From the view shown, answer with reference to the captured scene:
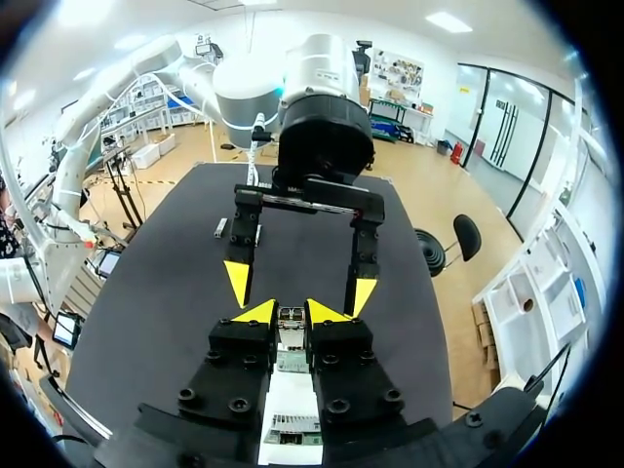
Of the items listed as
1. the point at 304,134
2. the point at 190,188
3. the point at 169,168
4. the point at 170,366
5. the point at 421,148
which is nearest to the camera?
the point at 304,134

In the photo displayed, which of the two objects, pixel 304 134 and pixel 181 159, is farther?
pixel 181 159

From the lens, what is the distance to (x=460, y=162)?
118.52 inches

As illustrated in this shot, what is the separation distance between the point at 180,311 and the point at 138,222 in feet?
5.580

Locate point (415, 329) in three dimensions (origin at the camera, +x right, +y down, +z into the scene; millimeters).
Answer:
(200, 174, 278)

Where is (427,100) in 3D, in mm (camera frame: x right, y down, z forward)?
(2544, -2498, 2895)

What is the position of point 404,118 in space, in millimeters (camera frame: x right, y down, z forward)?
(2054, -2122, 3220)

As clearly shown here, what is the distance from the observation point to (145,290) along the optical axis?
0.294 m

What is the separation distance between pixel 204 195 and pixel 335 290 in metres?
0.411

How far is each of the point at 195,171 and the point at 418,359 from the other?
76.5 centimetres

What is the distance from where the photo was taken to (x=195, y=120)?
354.0 centimetres

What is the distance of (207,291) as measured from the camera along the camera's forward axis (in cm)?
31.6

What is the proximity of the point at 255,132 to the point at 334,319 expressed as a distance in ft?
0.598

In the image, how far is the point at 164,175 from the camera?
6.939ft

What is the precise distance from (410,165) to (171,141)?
12.181ft

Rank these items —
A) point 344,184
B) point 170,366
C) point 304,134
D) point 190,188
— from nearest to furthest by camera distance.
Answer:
point 304,134 < point 344,184 < point 170,366 < point 190,188

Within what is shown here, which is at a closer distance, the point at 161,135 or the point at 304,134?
the point at 304,134

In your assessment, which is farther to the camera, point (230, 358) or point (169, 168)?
point (169, 168)

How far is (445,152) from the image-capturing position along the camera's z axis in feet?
10.547

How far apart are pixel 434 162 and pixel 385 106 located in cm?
132.5

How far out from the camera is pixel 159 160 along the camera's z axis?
8.026ft

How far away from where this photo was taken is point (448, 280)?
3.951 ft

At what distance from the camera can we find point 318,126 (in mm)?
115
